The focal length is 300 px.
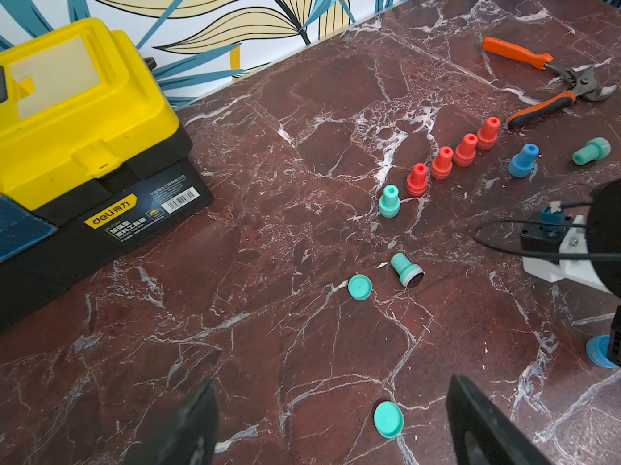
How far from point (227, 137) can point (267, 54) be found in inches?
8.14

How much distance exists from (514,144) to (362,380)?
360 millimetres

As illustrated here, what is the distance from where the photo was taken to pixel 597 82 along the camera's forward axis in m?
0.43

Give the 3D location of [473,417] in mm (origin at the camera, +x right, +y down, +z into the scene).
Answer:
(42, 44, 76)

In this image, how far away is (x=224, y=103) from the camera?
51.8 cm

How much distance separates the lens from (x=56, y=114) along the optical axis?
0.861 feet

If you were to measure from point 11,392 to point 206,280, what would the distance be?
0.22 metres

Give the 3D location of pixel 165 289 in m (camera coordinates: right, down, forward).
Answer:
(-0.172, 0.064, 0.380)

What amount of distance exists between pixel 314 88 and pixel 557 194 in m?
0.39

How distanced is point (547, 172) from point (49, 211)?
0.56 m

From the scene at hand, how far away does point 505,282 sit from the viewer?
321 millimetres

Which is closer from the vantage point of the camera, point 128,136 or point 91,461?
point 128,136

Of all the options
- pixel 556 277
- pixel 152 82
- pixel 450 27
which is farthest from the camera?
pixel 450 27

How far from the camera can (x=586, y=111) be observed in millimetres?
406

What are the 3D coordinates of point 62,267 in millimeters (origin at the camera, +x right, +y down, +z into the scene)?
(-277, 36, 362)

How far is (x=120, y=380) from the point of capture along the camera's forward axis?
13.42 inches

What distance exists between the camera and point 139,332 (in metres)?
0.36

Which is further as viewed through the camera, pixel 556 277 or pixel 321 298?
pixel 321 298

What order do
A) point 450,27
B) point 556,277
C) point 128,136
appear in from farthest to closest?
point 450,27, point 128,136, point 556,277

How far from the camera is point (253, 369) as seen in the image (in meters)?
0.32

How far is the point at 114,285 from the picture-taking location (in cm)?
39.3

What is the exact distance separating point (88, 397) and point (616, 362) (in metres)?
0.52

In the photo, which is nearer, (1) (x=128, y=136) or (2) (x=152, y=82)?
(1) (x=128, y=136)
